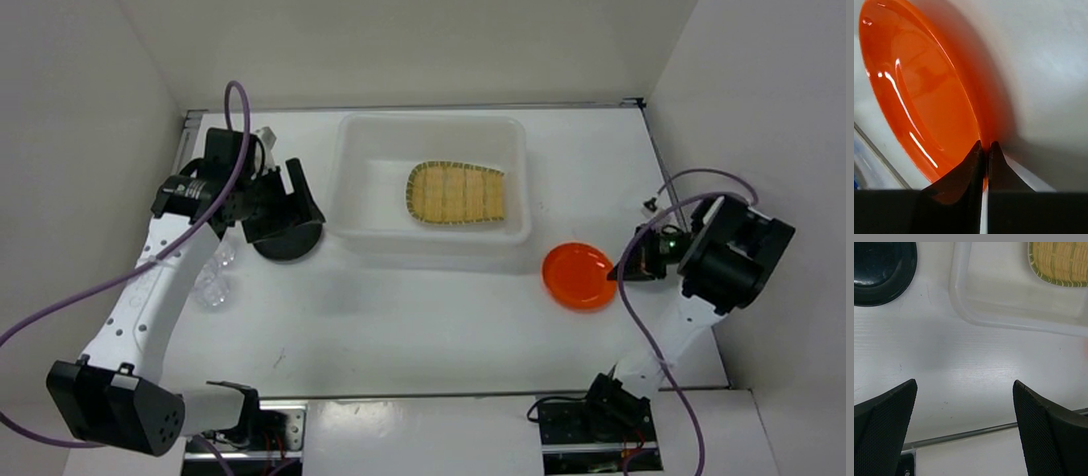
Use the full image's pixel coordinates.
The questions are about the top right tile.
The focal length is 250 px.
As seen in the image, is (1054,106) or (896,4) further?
(896,4)

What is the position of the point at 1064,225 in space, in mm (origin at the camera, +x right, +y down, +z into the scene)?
(12, 14, 30)

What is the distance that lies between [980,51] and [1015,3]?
3.4 centimetres

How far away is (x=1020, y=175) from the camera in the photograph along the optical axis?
145 mm

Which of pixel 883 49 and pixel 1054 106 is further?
pixel 883 49

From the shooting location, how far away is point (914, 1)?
6.05 inches

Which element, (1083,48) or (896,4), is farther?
(896,4)

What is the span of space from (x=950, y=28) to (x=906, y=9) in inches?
1.05

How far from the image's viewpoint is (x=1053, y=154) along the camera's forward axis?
11.5cm

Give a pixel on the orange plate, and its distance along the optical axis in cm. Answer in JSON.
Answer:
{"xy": [916, 92], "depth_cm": 20.9}

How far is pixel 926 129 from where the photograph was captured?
0.735 feet

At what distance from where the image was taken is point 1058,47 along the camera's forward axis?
87 mm

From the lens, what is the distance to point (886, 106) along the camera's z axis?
0.794 feet

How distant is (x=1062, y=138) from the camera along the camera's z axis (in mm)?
105

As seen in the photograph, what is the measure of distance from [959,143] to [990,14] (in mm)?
101

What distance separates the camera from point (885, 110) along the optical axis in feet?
0.80

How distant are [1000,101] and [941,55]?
0.162 ft

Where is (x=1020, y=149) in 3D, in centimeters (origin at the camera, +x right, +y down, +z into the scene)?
(2.7, 1.7, 13.4)
